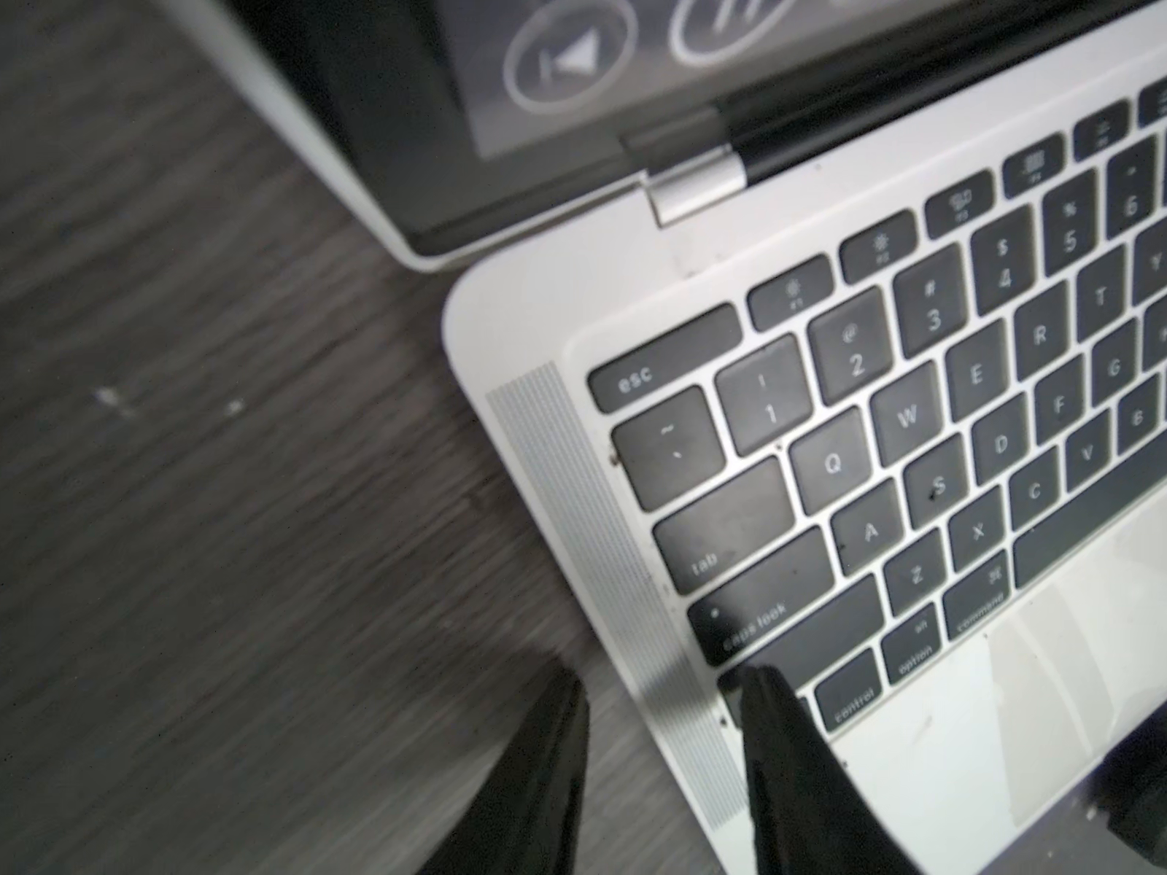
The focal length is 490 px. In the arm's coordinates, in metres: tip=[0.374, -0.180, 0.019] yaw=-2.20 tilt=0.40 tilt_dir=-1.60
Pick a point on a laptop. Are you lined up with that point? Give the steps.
Laptop: pixel (893, 332)
Going straight down, the gripper lands at: (655, 697)
Offset right in the picture ≈ 0.047 m
Offset up in the picture ≈ 0.064 m
Picture right, in the arm's axes = (cos(yaw), sin(yaw)) = (cos(-2.20), sin(-2.20)) = (-0.589, -0.808)
Picture up, in the arm's axes = (-sin(yaw), cos(yaw)) = (0.808, -0.589)
Move = offset right × picture right + offset up × picture up = 0.047 × (-0.589, -0.808) + 0.064 × (0.808, -0.589) = (0.024, -0.076) m
Target = tip + move = (0.374, -0.180) + (0.024, -0.076) = (0.398, -0.256) m
Distance to move = √(0.024² + (-0.076)²) = 0.080 m
Lined up (within 0.02 m)? 0.080 ≥ 0.02, so no
